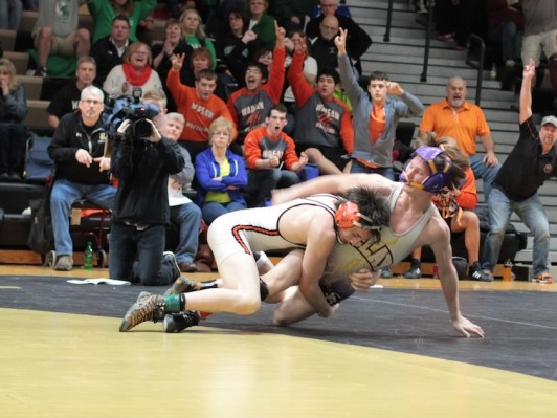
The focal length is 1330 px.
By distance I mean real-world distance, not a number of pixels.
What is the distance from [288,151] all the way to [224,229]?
555cm

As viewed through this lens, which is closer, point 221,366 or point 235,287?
point 221,366

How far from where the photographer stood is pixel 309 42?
45.0 ft

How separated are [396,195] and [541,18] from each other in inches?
381

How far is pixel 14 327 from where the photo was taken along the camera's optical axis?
20.6 feet

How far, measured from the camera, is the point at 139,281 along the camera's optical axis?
9406mm

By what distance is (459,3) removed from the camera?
16063 mm

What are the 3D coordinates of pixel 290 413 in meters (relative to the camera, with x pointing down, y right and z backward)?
(0.64, 0.04, -4.18)

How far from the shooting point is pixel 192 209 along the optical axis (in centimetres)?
1079

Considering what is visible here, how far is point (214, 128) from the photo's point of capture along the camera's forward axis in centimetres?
1128

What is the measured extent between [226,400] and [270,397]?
0.63 feet

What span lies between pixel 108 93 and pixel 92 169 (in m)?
1.51

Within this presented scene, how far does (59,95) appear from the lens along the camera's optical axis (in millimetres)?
11874

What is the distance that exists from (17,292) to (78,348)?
2651 mm

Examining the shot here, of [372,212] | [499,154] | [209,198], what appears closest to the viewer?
[372,212]

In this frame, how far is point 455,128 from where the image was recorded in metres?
12.7

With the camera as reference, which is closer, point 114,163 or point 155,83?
point 114,163

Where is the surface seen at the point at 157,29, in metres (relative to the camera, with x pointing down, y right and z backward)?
(-1.90, -1.28, -14.10)

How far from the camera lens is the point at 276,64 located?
12414 millimetres

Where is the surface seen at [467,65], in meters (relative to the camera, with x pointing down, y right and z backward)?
(-1.70, 2.25, -15.77)

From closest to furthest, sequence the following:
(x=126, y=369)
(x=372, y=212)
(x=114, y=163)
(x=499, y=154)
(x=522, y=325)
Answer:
1. (x=126, y=369)
2. (x=372, y=212)
3. (x=522, y=325)
4. (x=114, y=163)
5. (x=499, y=154)

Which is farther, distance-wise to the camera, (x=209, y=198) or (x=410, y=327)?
(x=209, y=198)

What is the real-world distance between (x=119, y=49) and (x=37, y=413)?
29.9 feet
